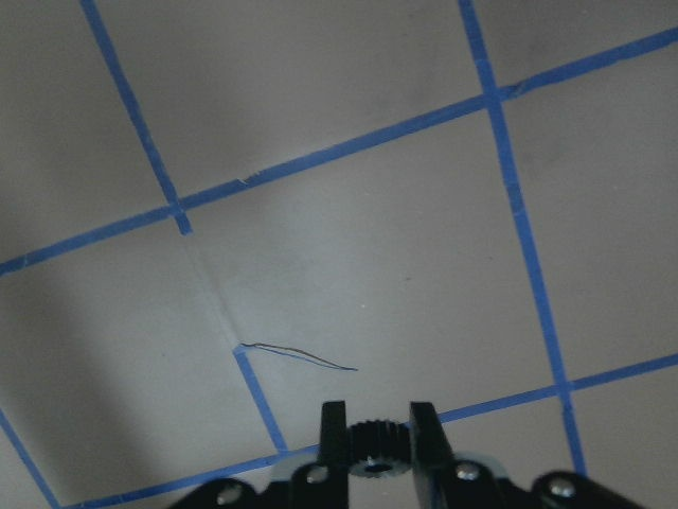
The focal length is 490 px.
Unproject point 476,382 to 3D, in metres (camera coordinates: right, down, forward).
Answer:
(0.113, 0.107, 0.411)

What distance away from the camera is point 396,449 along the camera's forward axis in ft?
0.483

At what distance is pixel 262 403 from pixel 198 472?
10.0cm

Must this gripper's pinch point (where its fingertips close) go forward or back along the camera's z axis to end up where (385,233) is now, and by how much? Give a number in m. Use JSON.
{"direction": "forward", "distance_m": 0.217}

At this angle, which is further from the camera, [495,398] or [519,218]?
[495,398]

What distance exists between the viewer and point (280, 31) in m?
0.338

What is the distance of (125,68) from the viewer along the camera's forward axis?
350mm

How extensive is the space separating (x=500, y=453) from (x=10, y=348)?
438mm

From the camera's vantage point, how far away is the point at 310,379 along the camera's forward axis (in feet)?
1.374

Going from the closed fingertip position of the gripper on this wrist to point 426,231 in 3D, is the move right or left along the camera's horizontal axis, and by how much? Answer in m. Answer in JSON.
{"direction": "right", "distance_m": 0.053}

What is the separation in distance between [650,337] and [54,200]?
48.3 centimetres

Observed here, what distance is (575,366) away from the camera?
40.2 cm

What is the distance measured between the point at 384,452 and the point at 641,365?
345mm

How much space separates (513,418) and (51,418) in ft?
1.350

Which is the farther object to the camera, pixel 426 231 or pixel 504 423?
pixel 504 423

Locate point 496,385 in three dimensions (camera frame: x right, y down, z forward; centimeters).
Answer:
(12.9, 10.9, 41.1)

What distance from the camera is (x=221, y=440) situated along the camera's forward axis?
0.443 metres

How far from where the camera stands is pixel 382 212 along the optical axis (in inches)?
14.65

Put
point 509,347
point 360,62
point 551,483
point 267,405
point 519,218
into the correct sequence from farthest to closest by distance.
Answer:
point 267,405, point 509,347, point 519,218, point 360,62, point 551,483

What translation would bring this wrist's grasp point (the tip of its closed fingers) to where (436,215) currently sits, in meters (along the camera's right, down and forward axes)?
(0.060, -0.087, 0.211)

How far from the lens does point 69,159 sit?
0.373m

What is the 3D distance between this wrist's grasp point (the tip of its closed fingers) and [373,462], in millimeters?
17

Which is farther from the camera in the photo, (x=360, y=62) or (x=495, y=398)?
(x=495, y=398)

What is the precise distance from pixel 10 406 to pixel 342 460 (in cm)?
45.1

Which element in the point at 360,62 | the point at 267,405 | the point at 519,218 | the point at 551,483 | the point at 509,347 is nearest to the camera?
the point at 551,483

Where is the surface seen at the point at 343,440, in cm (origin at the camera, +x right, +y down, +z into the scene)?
(0.1, 5.0, 13.2)

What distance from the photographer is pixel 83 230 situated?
390mm
